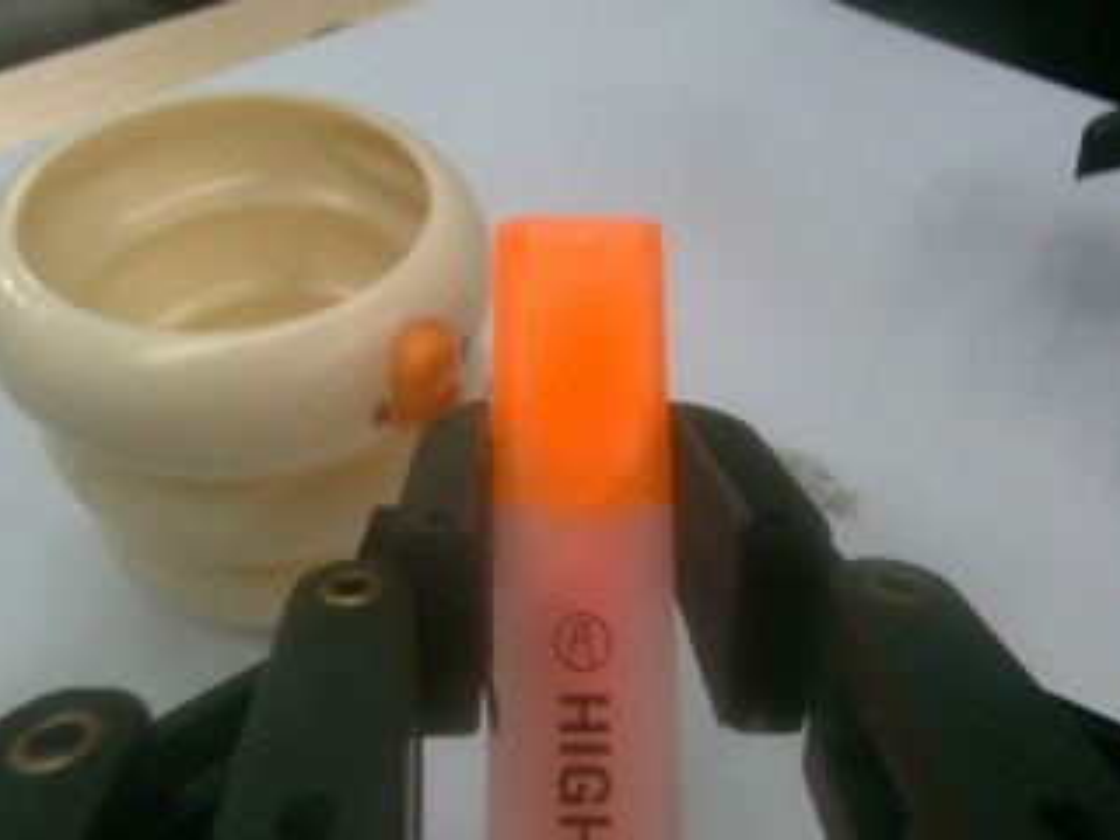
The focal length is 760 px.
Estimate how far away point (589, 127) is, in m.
0.365
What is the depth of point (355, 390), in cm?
13.4
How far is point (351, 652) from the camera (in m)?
0.060
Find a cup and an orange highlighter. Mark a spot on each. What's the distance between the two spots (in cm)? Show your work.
Cup: at (232, 260), depth ≈ 19.6 cm
Orange highlighter: at (582, 754), depth ≈ 8.0 cm
Gap in the image plane ≈ 11.0 cm
Depth gap = 19.6 - 8.0 = 11.6 cm
Distance = √(gap in the image plane² + depth gap²) = √(11.0² + 11.6²) = 16.0 cm
